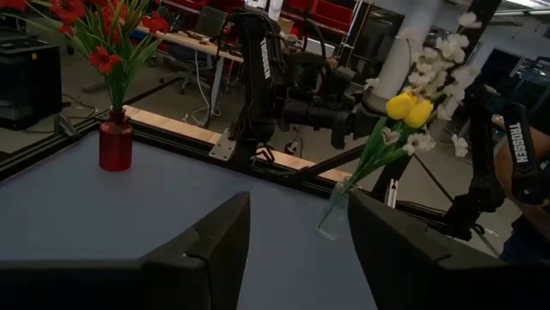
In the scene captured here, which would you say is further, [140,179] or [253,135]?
[253,135]

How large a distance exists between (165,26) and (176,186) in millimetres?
307

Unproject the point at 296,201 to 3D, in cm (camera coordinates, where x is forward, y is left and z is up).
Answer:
(66.7, -4.6, -10.4)

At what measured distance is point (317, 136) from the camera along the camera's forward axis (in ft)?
11.63

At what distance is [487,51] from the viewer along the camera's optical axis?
438.6cm

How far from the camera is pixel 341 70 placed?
484mm

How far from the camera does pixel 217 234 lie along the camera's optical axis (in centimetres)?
7.0

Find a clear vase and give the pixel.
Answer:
(333, 213)

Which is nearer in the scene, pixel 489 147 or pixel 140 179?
pixel 140 179

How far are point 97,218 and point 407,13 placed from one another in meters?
5.39

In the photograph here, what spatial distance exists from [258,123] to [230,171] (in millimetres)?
145

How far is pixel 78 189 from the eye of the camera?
49.5 centimetres

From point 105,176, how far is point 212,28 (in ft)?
10.26

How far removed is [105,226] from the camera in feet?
1.46

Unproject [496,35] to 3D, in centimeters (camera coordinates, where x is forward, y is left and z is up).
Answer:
(429.1, -342.1, 189.6)

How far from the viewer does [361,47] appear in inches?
191.79

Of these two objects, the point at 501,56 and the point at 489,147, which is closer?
the point at 489,147

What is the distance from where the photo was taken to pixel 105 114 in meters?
0.72
